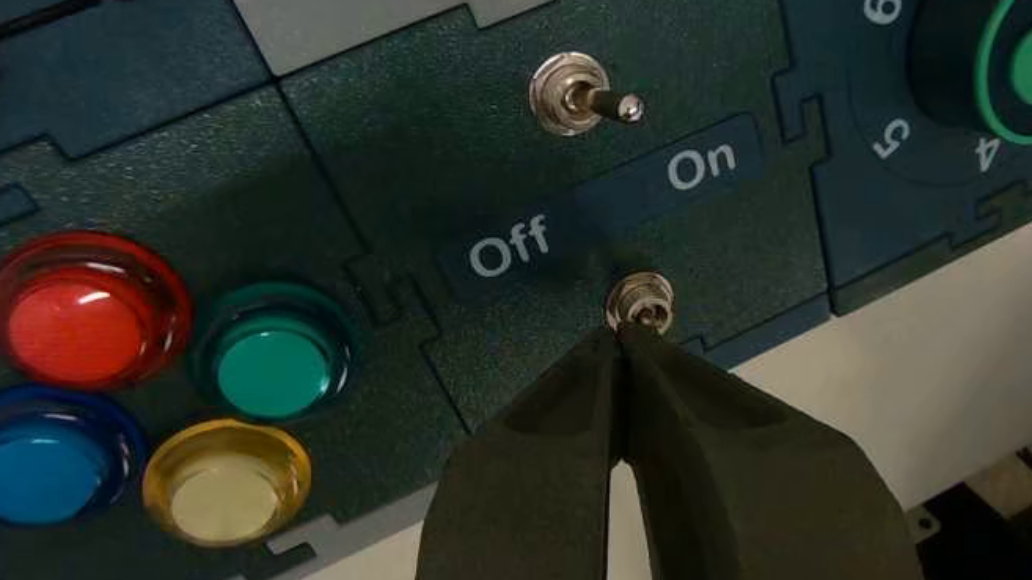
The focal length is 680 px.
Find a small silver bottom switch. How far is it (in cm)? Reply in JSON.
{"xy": [636, 302], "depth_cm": 15.8}
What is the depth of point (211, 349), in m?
0.13
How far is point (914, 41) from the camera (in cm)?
15.6
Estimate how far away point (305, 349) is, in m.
0.13
